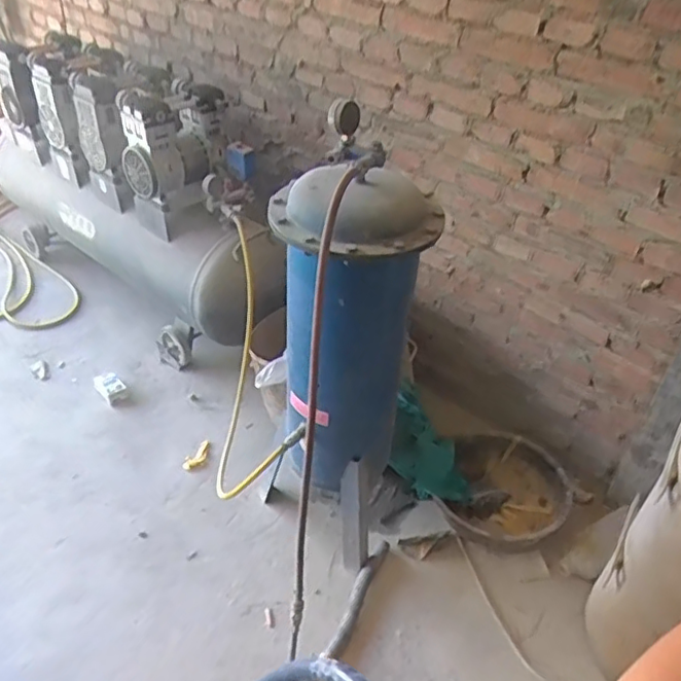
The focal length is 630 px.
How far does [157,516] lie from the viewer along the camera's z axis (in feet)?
5.352

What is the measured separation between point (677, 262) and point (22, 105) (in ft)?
6.575

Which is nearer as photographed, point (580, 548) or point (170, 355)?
point (580, 548)

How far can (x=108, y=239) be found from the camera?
2.052 m

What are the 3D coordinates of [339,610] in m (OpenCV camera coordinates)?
(-0.001, 0.614, 1.444)

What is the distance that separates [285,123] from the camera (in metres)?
1.914

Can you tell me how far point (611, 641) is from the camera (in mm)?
1337

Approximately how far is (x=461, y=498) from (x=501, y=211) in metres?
0.726

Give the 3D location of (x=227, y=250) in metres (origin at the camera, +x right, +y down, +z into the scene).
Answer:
(-0.309, -0.247, 1.742)

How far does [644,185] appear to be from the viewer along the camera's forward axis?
137.0cm

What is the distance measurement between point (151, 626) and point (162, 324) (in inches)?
39.83

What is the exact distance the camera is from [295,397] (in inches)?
52.55

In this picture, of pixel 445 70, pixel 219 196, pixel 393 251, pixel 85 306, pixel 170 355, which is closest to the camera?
pixel 393 251

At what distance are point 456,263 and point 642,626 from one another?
0.952 meters

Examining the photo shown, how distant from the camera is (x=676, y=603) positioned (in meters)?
1.151

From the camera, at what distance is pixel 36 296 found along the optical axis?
2337 millimetres

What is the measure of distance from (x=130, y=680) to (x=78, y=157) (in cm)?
152.5

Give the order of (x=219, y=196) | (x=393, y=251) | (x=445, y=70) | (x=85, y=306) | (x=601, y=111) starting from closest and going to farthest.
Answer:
(x=393, y=251) → (x=601, y=111) → (x=445, y=70) → (x=219, y=196) → (x=85, y=306)

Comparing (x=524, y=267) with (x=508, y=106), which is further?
(x=524, y=267)

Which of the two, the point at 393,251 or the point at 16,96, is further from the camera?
the point at 16,96

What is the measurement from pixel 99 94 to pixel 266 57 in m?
0.486

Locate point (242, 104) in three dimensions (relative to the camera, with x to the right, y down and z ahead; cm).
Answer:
(-30.5, -73.4, 197.3)

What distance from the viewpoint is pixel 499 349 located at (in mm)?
1776
